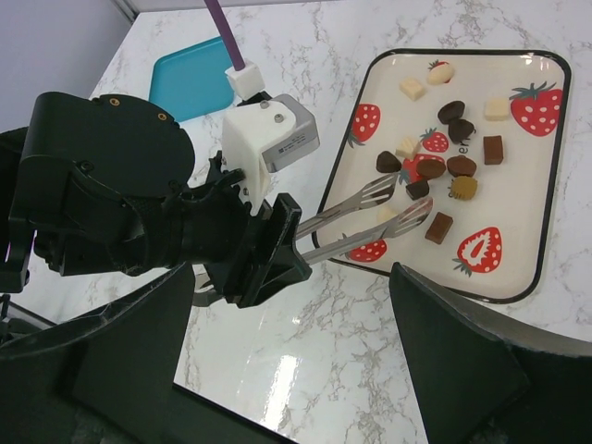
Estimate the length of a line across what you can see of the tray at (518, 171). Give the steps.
True span ≈ 27.1 cm
Edge pixels: (341, 144), (555, 183)
Span in pixels = √((555 - 341)² + (183 - 144)²) = 218 px
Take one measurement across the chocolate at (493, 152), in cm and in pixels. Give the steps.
True span ≈ 3.7 cm
Edge pixels: (492, 135), (494, 164)
Span in pixels = √((494 - 492)² + (164 - 135)²) = 29 px
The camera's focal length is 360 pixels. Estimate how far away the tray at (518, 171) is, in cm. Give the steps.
Depth = focal length × true span / span in pixels = 360 × 27.1 / 218 = 44.8 cm
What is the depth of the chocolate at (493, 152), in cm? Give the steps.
Depth = focal length × true span / span in pixels = 360 × 3.7 / 29 = 45.9 cm
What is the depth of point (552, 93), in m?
0.464
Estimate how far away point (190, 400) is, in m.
0.463
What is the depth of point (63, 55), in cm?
80.0
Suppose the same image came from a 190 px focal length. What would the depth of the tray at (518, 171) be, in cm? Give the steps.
Depth = focal length × true span / span in pixels = 190 × 27.1 / 218 = 23.6 cm
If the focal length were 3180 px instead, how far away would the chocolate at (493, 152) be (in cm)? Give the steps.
Depth = focal length × true span / span in pixels = 3180 × 3.7 / 29 = 405.7 cm
